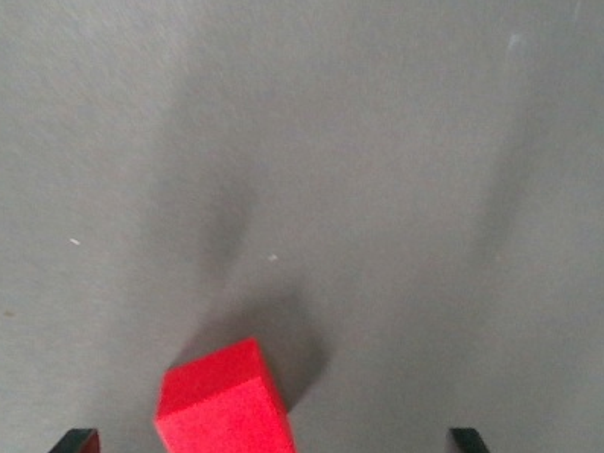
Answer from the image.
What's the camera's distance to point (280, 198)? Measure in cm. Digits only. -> 19.9
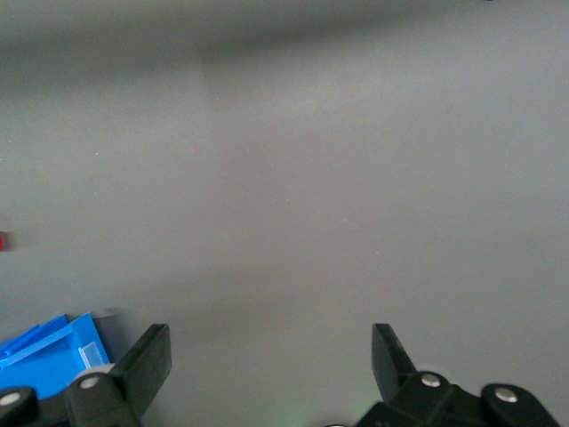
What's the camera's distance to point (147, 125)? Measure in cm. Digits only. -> 59.3
